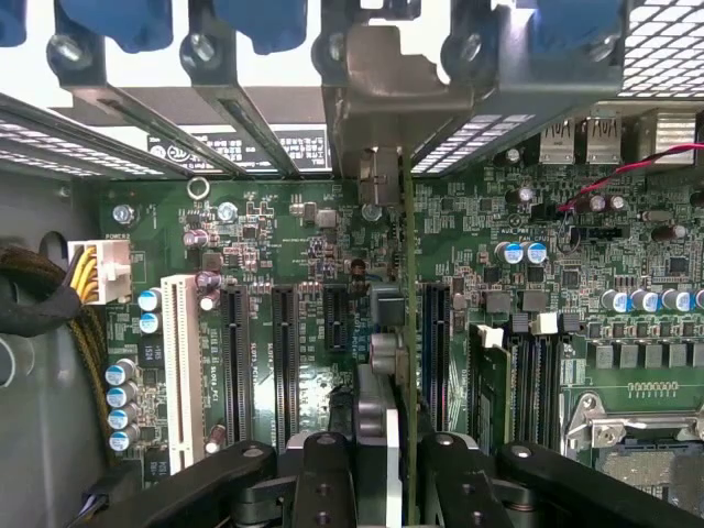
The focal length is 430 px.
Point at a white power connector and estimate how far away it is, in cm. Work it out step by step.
Pixel: (113, 266)
Endpoints: (98, 240), (101, 303)
Size in the image = √((101 - 98)² + (303 - 240)²) = 63 px
True size ≈ 2.3 cm
Depth = focal length × true size / size in the image = 430 × 2.3 / 63 = 15.7 cm
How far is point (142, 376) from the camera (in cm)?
17.9
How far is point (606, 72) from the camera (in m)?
0.067
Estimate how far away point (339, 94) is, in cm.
7.6
